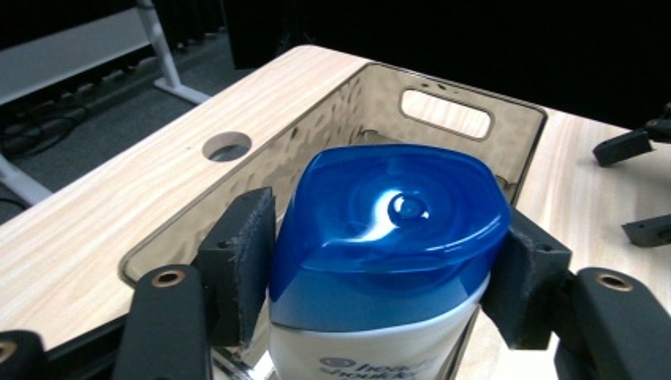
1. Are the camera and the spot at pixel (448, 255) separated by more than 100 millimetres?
No
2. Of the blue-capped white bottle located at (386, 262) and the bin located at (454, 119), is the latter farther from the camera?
Yes
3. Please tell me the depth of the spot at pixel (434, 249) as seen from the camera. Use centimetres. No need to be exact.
7 centimetres
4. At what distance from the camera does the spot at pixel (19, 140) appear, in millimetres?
1408 millimetres
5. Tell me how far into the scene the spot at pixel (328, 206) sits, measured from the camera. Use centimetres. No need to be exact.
8 centimetres
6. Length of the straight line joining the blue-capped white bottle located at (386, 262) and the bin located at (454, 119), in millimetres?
351 millimetres
